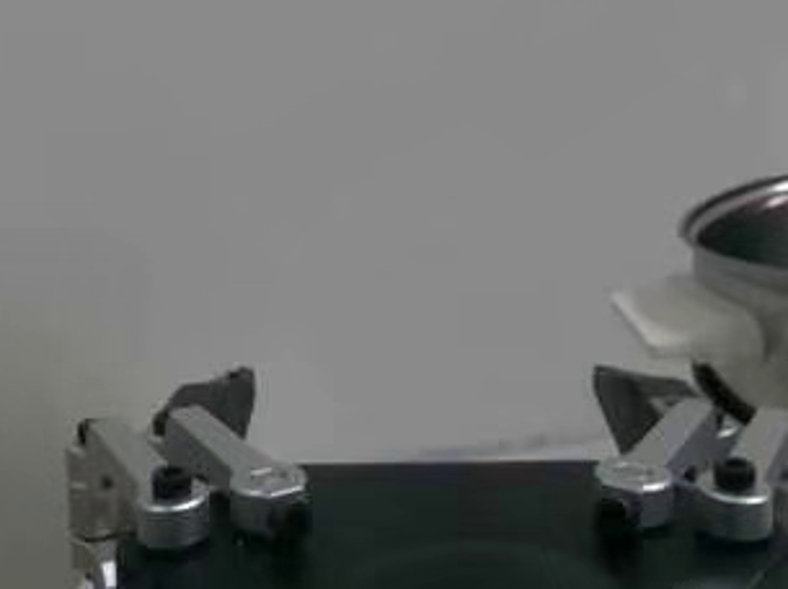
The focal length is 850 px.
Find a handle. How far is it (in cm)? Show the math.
Pixel: (680, 319)
Edge pixels: (623, 319), (753, 319)
Apparent span = 753 - 623 = 130 px
Actual span: about 5.6 cm
Depth = focal length * actual span / apparent span = 850 * 5.6 / 130 = 36.6 cm
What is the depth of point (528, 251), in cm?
68.7
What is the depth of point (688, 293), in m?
0.386
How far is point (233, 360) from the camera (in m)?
0.723
